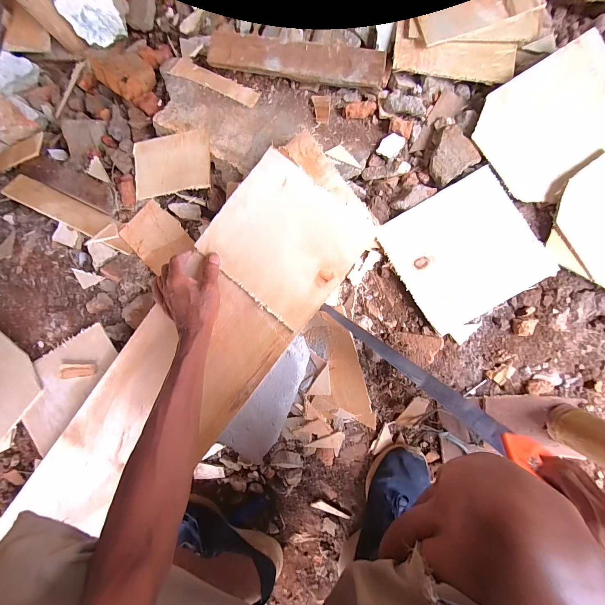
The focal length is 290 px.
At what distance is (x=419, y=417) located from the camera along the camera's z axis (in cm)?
52.1

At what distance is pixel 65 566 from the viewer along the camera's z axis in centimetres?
26.4

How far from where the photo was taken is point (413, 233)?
493mm

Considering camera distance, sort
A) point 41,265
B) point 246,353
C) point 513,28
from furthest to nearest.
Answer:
point 41,265
point 513,28
point 246,353

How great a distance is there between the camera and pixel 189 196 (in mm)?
557

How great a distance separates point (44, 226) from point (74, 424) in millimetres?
414

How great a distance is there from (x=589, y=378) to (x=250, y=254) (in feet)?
2.080

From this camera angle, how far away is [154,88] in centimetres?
60.4

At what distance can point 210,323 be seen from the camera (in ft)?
1.327

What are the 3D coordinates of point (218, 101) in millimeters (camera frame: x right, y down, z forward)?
(-167, -399, 566)

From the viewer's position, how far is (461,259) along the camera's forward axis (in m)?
0.493

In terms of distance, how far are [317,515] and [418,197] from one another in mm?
638

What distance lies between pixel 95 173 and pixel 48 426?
501 millimetres

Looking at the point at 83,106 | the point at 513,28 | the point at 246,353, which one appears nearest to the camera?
the point at 246,353

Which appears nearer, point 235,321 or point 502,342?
point 235,321

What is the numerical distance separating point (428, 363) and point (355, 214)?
0.291 meters

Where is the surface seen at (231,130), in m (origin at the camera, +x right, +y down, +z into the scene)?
(-0.136, -0.327, 0.544)

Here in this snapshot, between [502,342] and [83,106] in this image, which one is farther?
[83,106]

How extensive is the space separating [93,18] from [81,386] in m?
0.773

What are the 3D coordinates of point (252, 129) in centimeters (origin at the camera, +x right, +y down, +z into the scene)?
(-9.5, -33.0, 54.5)

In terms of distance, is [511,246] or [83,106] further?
[83,106]

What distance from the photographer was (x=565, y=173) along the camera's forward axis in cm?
48.5

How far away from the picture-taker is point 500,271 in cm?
49.1
